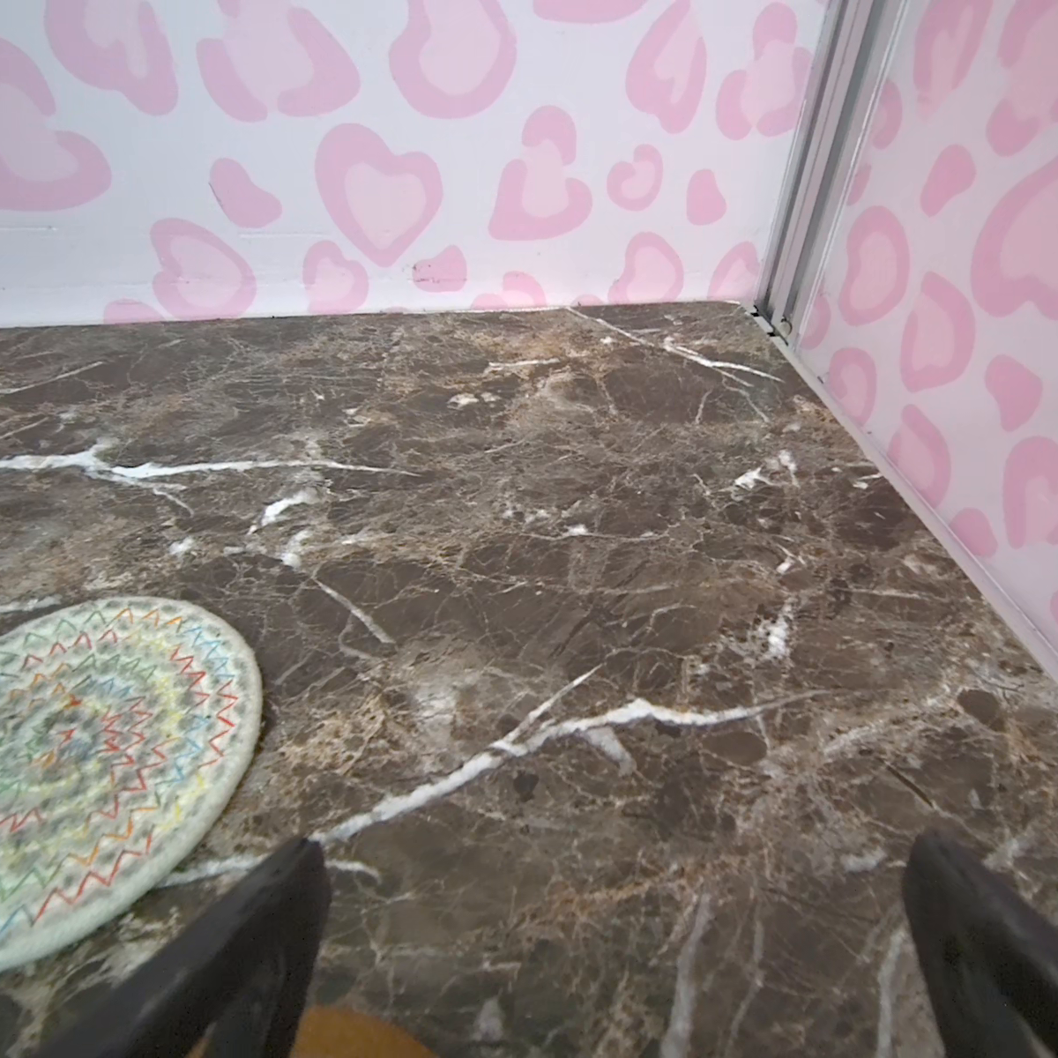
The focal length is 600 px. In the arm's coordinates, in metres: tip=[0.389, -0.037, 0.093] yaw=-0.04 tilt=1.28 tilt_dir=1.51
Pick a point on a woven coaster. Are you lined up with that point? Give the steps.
Woven coaster: at (50, 777)
Going straight down, the gripper lands at: (584, 994)
Gap right in the picture ≈ -0.155 m
Gap up in the picture ≈ 0.046 m
Picture right, in the arm's axes = (cos(yaw), sin(yaw)) = (cos(-0.04), sin(-0.04)) = (0.999, -0.040)
Picture up, in the arm's axes = (-sin(yaw), cos(yaw)) = (0.040, 0.999)
Move = gap right × picture right + gap up × picture up = -0.155 × (0.999, -0.040) + 0.046 × (0.040, 0.999) = (-0.153, 0.052) m
Target = tip + move = (0.389, -0.037) + (-0.153, 0.052) = (0.236, 0.015) m
Distance to move = √((-0.153)² + 0.052²) = 0.162 m
Lined up (within 0.02 m)? 0.162 ≥ 0.02, so no
